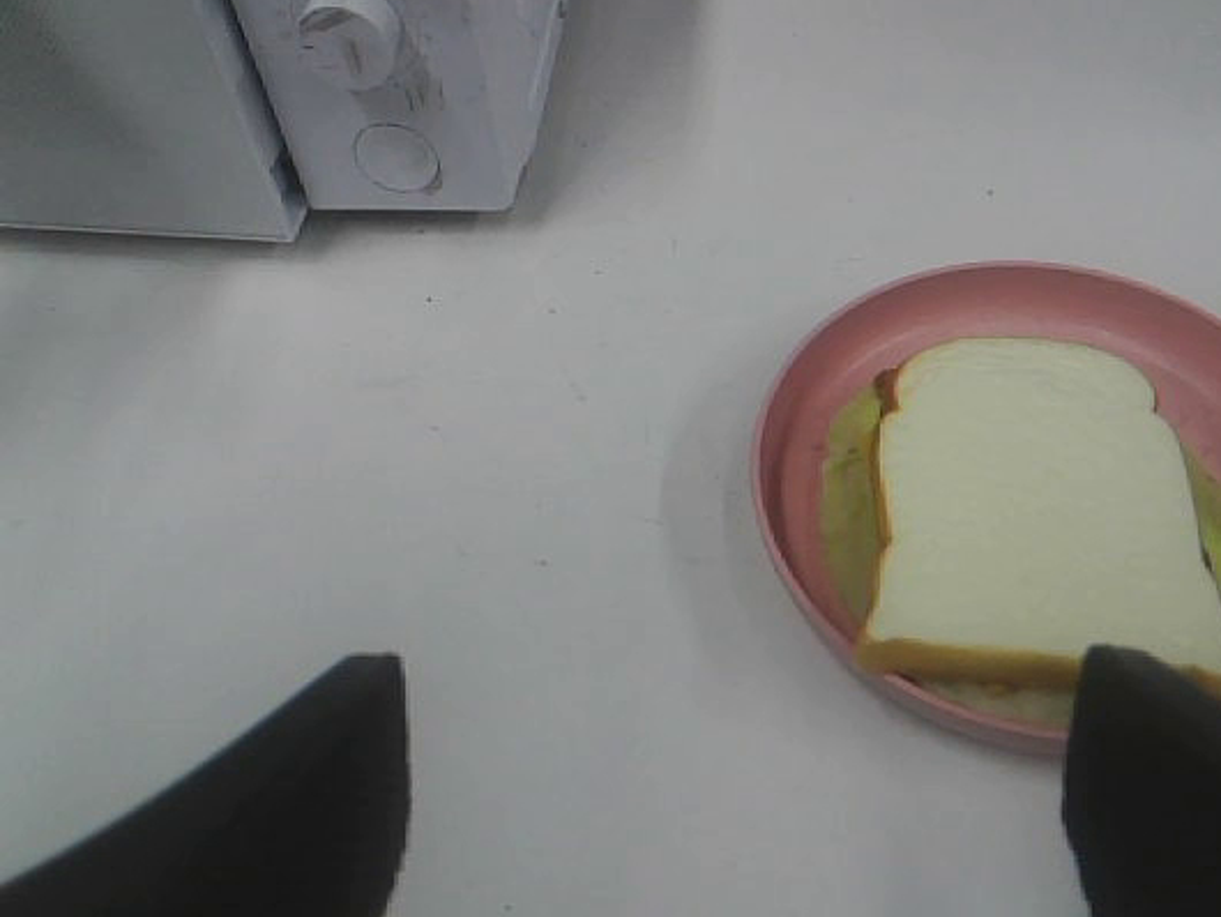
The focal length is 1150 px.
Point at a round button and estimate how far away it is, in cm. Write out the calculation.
Location: (397, 157)
Edge pixels: (355, 158), (436, 158)
Apparent span = 436 − 355 = 81 px
True span ≈ 3.5 cm
Distance = focal length × true span / apparent span = 1150 × 3.5 / 81 = 49.7 cm
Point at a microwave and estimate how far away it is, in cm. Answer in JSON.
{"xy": [213, 81], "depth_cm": 47.3}
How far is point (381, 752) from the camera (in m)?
0.109
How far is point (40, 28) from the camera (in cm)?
45.7
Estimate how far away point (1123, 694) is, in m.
0.106
